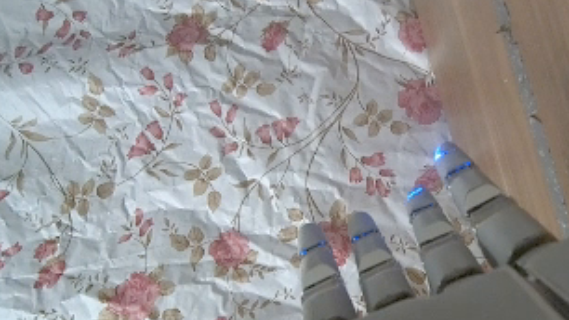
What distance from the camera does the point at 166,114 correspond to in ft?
1.955

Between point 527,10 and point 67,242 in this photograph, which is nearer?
point 527,10

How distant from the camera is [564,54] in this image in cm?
19.8

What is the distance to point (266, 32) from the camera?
597 mm

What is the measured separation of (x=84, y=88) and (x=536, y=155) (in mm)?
567

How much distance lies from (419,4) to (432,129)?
0.483 ft

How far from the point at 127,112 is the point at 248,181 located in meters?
0.186

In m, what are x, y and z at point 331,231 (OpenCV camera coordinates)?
(0.060, 0.080, 0.500)

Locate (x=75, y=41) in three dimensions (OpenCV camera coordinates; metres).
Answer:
(-0.267, -0.142, 0.661)

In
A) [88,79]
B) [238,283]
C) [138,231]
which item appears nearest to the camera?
[238,283]

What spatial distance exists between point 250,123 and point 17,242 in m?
0.311

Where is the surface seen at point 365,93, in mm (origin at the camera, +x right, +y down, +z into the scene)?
(108, -79, 541)

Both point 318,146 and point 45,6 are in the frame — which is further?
point 45,6

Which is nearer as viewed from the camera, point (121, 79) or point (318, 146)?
point (318, 146)

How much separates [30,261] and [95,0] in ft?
1.084

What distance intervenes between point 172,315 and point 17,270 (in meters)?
0.201

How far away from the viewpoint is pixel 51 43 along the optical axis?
0.670 meters

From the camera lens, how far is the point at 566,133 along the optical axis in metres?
0.212

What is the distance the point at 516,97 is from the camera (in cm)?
27.8

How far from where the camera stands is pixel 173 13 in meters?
0.643

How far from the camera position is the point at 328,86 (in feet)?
1.819

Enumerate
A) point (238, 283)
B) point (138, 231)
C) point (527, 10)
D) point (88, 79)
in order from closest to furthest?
point (527, 10)
point (238, 283)
point (138, 231)
point (88, 79)

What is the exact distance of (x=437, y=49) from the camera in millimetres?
482
